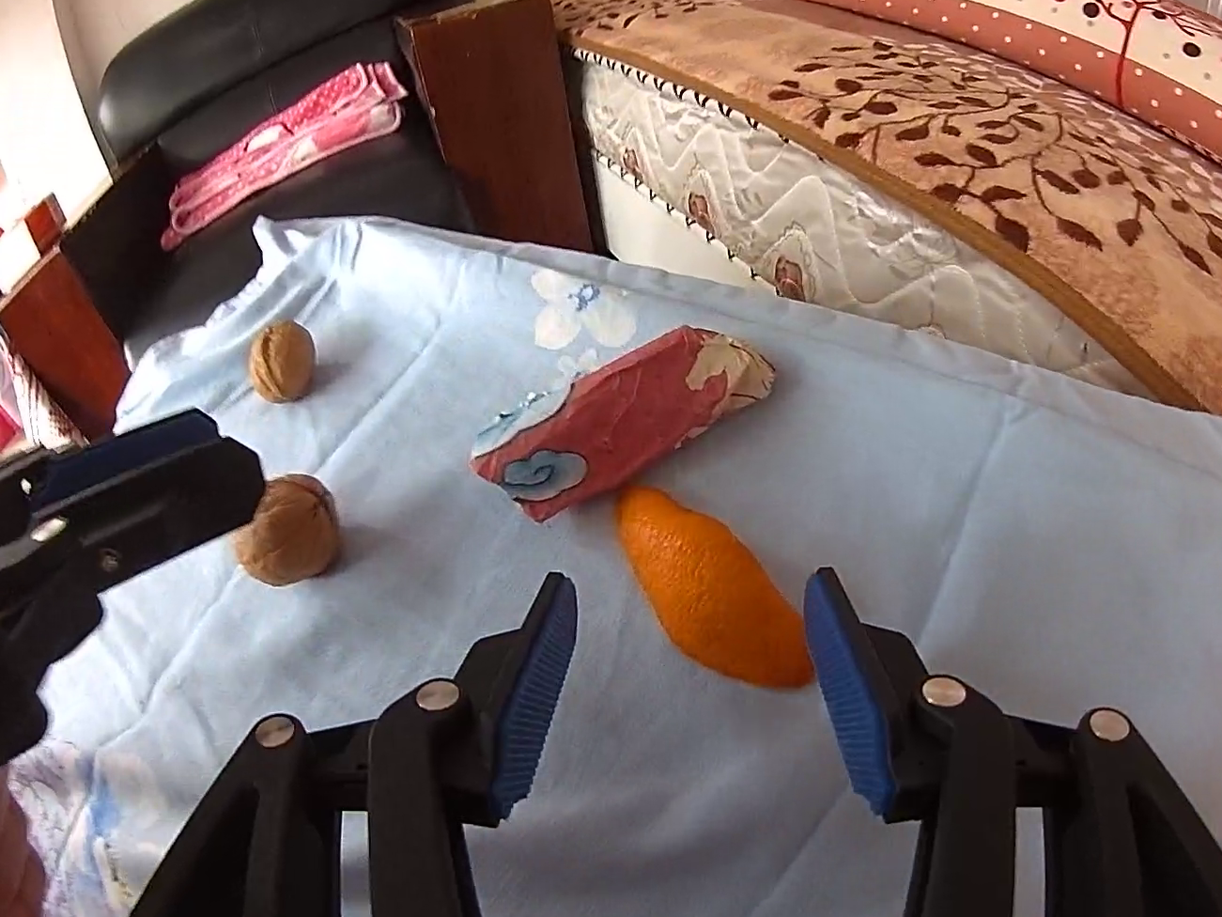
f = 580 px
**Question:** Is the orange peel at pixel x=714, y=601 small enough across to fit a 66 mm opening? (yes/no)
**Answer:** Yes.

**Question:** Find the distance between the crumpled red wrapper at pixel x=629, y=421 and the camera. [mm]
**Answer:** Close to 164 mm.

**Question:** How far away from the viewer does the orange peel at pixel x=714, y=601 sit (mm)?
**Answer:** Looks like 134 mm.

